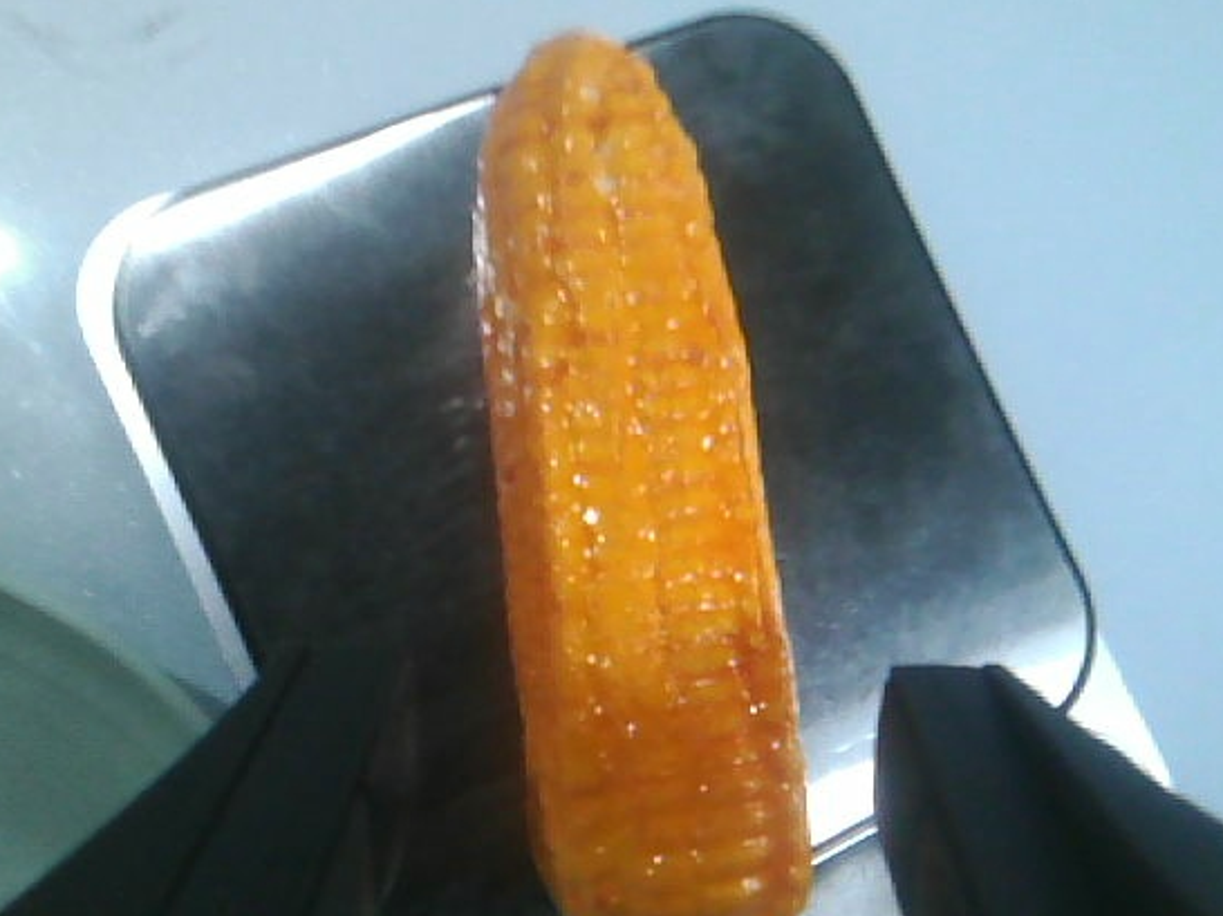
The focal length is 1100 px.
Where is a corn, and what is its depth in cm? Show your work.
Location: (637, 500)
Edges: (498, 523), (762, 492)
Size in pixels = √((762 - 498)² + (523 - 492)²) = 266 px
Real size ≈ 3.8 cm
Depth = focal length · real size / size in pixels = 1100 · 3.8 / 266 = 15.7 cm
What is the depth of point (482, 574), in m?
0.180
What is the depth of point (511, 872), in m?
0.173
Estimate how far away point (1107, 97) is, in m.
0.268
